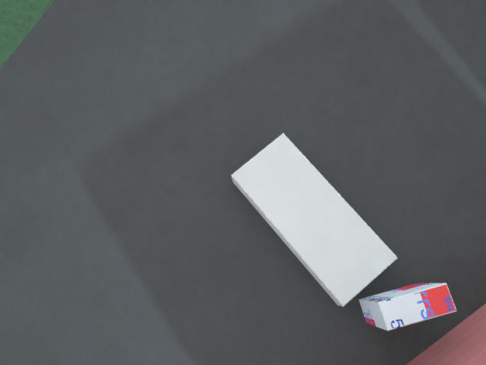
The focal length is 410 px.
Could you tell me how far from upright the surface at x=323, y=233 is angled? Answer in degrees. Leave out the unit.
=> 90
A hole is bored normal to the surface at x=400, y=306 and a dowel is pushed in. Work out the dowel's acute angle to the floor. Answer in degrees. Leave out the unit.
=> 90
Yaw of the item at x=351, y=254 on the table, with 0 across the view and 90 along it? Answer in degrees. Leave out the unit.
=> 50
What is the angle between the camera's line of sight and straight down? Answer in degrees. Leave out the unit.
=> 14
